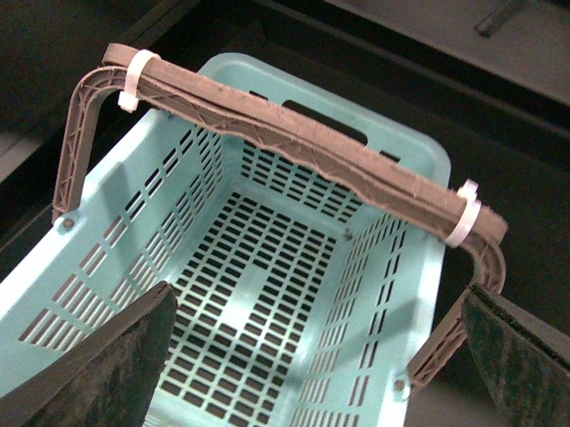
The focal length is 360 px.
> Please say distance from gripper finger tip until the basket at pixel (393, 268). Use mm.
Close to 265 millimeters.
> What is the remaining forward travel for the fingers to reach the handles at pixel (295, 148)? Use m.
0.126 meters along the approach axis.
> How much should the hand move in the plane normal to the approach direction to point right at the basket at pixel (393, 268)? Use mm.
Move the gripper 98 millimeters to the right and 147 millimeters down.
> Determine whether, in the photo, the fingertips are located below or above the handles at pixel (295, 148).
The fingertips appear below the handles at pixel (295, 148) in the photo.
